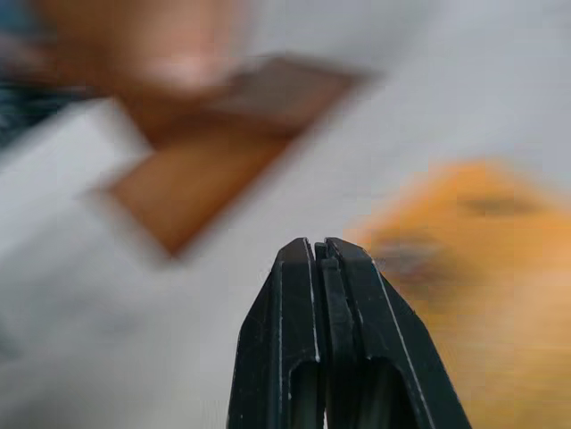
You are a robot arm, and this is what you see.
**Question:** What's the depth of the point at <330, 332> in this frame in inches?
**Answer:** It's about 2.4 inches away.

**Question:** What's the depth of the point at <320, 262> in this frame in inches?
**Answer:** It's about 3.0 inches away.

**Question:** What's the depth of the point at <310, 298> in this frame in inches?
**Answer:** It's about 2.6 inches away.

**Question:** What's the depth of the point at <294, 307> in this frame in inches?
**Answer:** It's about 2.5 inches away.

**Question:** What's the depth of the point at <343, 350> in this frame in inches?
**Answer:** It's about 2.3 inches away.

